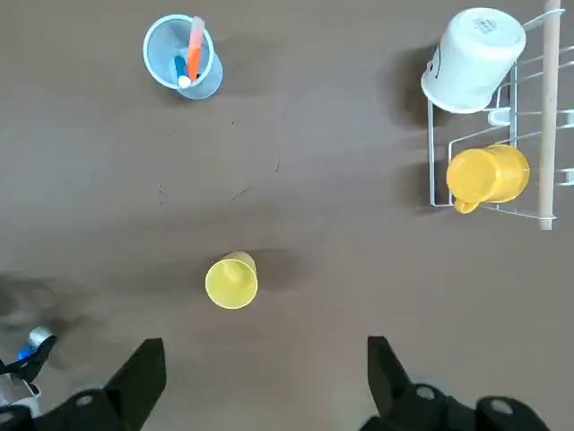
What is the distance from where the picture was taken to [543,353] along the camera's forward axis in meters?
0.61

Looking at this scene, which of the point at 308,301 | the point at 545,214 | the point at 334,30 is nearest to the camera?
the point at 545,214

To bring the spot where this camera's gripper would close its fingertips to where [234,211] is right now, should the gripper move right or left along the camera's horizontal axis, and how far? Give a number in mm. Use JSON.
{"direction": "left", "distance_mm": 79}

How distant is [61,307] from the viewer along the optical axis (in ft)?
1.97

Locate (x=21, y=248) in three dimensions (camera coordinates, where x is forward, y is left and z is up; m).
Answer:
(0.581, 0.450, -0.053)

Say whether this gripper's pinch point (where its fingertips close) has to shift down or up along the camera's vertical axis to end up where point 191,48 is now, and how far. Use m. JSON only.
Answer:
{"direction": "up", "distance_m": 0.271}

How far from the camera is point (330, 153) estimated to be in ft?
1.82

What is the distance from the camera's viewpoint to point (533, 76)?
1.664 ft

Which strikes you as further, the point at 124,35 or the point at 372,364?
the point at 124,35

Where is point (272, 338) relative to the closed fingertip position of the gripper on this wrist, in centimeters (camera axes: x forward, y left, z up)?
(45.3, 1.9, -15.9)

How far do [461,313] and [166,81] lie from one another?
59.2 cm

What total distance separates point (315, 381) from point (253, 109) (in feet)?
1.58

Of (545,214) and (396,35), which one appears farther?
(396,35)

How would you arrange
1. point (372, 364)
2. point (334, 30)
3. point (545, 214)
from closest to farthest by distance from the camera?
point (372, 364), point (545, 214), point (334, 30)

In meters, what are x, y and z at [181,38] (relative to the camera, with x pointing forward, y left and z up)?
(0.477, 0.147, 0.248)

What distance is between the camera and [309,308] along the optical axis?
0.60 m

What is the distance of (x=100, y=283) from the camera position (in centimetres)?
59.2

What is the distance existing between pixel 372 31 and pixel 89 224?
546mm

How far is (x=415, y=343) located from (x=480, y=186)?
32.6cm

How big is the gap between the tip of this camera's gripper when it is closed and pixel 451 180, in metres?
0.37

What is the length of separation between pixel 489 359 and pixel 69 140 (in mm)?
803

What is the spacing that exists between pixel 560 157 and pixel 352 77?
14.16 inches

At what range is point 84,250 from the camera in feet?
1.91

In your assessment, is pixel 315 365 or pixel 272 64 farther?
pixel 315 365

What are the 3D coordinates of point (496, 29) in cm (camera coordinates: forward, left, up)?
(39.1, -23.6, 21.3)

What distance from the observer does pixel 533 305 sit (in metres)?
0.59

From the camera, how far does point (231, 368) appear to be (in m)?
0.62
